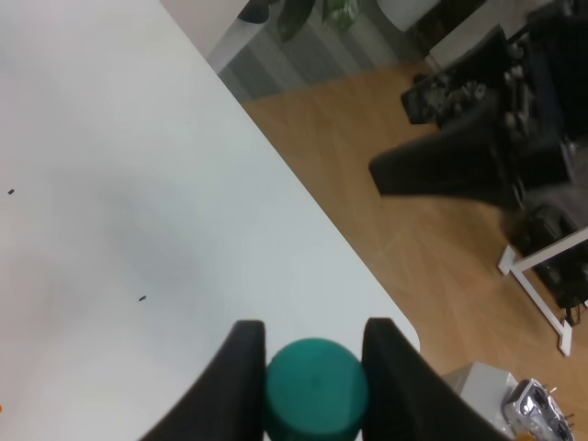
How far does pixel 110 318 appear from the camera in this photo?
402 mm

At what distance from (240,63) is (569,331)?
2253 millimetres

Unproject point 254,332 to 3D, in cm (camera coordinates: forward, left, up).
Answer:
(11.2, 0.9, -2.2)

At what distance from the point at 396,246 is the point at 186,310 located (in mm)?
1881

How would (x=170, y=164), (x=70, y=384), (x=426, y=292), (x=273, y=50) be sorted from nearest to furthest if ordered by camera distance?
(x=70, y=384) → (x=170, y=164) → (x=426, y=292) → (x=273, y=50)

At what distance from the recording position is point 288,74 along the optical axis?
2.524m

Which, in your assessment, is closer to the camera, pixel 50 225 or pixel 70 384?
pixel 70 384

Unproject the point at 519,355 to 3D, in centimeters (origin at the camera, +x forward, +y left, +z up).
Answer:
(250.5, -98.1, -58.3)

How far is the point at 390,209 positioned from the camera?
7.969 feet

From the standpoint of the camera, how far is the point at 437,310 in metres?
2.208

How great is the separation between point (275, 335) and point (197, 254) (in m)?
0.102

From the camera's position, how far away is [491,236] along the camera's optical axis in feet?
10.162

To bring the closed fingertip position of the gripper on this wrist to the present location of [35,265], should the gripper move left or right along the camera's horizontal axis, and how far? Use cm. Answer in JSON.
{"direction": "left", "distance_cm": 18.4}

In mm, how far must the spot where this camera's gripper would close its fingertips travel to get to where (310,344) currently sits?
12

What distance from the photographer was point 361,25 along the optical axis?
144.87 inches

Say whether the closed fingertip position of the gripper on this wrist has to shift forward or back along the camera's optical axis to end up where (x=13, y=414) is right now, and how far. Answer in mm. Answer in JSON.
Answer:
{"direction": "forward", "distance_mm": 202}

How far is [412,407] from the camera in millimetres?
85

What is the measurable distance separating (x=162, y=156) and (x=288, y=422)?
464mm

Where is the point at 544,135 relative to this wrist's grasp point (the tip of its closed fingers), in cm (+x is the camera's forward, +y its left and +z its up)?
(11.5, -10.1, 6.8)

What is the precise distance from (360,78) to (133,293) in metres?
2.857

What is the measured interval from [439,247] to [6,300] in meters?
2.345

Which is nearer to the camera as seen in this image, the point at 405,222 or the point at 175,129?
the point at 175,129

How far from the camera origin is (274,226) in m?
0.596

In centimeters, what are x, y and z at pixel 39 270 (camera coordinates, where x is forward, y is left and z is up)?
(38.4, 17.8, -3.2)

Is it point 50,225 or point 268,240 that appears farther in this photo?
point 268,240

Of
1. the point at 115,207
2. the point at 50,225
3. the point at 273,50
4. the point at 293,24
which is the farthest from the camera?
the point at 273,50

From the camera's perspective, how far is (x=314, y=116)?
8.048 feet
